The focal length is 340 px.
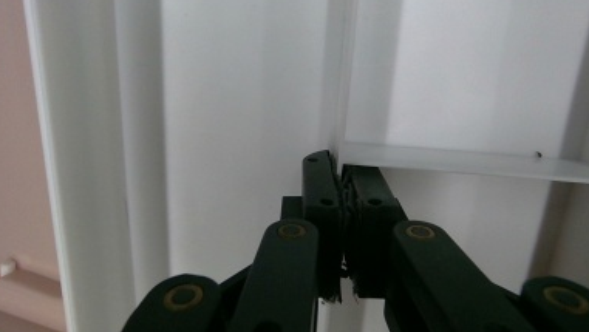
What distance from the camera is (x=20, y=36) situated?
15.5 centimetres

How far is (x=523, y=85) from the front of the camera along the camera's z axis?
138 millimetres

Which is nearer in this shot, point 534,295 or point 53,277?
point 534,295

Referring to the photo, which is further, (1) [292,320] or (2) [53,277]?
(2) [53,277]

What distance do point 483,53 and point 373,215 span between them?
0.104 metres

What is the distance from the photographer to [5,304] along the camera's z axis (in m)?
0.174

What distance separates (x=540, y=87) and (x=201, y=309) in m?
0.157

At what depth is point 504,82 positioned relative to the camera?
0.456 feet

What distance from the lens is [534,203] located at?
0.138 metres

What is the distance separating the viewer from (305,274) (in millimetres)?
59

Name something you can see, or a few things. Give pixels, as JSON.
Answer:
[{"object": "thin upright divider", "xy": [339, 71]}, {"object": "cross wall", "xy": [481, 164]}]

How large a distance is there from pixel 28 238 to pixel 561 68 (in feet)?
0.870

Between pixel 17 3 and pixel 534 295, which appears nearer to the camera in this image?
pixel 534 295

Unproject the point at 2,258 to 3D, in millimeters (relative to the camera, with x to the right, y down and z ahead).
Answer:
(-156, 50, 185)

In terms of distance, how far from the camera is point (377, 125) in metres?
0.137

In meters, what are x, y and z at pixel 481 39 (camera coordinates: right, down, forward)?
(0.078, -0.053, 0.136)

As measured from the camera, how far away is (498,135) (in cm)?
13.6

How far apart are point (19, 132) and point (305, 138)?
138mm
